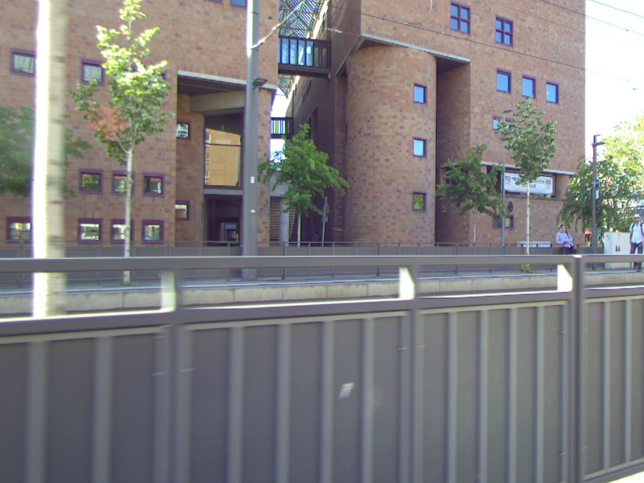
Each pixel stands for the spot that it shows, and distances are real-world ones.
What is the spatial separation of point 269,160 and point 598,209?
21.7m

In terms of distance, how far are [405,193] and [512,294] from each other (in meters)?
22.3

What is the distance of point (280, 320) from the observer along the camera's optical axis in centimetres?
856

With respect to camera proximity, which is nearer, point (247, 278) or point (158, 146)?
point (247, 278)

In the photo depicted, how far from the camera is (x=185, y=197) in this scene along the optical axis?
29.5m

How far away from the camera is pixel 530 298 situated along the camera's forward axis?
454 inches

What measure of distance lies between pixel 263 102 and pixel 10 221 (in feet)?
38.1

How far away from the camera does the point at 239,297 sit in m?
11.5

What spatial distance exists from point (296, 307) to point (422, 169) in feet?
85.1

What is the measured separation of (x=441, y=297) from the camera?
1182 cm

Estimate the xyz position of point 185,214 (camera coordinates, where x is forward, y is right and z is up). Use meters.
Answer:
(29.56, -6.86, 1.36)

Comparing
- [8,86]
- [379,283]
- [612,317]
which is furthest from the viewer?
[8,86]

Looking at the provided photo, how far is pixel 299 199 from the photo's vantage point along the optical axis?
2457 centimetres

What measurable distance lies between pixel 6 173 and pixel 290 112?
51994 mm

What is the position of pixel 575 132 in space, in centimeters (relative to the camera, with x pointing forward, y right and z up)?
(4098, 1999, 826)

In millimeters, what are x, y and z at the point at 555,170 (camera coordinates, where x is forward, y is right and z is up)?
(40879, 18289, 5294)

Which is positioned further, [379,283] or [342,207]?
[342,207]

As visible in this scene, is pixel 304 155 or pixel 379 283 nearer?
pixel 379 283

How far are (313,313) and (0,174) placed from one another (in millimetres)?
16048

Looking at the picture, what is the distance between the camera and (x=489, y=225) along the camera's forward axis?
37.1 m

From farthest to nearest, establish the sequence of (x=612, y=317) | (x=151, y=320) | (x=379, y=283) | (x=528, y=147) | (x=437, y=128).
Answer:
(x=437, y=128) > (x=528, y=147) > (x=379, y=283) > (x=151, y=320) > (x=612, y=317)

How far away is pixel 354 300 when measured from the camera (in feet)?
36.5

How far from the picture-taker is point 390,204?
3397 cm
